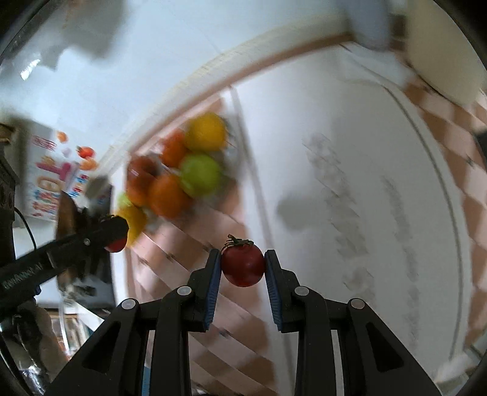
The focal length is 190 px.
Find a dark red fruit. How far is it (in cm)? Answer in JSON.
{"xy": [242, 260], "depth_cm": 10.3}
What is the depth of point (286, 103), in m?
0.24
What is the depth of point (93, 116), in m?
0.31
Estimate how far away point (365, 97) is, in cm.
18.2
